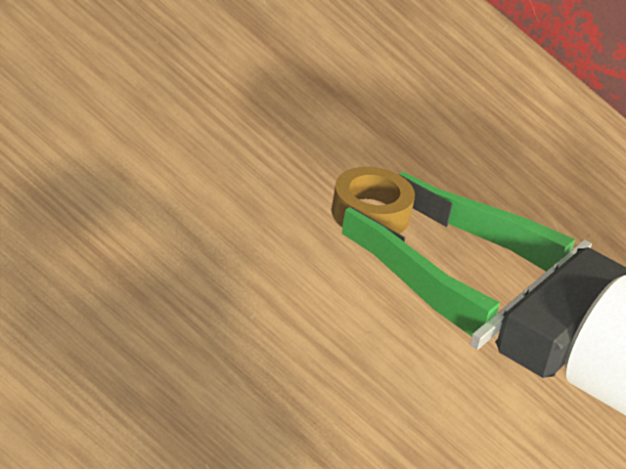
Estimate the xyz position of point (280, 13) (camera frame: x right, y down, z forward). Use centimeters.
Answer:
(-2.5, -17.1, 113.6)

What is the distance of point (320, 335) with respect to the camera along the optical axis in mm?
1080

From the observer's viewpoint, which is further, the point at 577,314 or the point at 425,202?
the point at 425,202

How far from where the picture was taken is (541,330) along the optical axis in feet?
2.68

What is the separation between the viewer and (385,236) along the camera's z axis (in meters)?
0.88

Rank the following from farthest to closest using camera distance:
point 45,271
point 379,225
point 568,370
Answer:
point 45,271
point 379,225
point 568,370

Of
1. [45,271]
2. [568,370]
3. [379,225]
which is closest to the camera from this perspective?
[568,370]

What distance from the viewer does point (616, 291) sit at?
0.82 metres

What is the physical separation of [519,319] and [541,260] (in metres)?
0.09

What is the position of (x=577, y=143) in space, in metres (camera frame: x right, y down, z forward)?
(0.207, -0.072, 1.152)

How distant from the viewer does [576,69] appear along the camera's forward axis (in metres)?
2.15

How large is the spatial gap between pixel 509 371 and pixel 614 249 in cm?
13.1

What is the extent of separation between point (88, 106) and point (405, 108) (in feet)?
0.79

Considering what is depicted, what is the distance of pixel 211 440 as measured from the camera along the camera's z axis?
1.05m

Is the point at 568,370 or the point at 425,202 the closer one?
the point at 568,370

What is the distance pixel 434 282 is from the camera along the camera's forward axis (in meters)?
0.85

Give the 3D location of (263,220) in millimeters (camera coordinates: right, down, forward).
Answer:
(-37, -11, 1094)

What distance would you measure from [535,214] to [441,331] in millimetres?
121

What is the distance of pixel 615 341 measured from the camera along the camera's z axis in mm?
807

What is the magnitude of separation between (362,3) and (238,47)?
0.11 metres

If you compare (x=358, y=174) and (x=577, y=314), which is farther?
(x=358, y=174)

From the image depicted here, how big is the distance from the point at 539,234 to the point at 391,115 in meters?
0.27

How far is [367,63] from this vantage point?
113.8cm
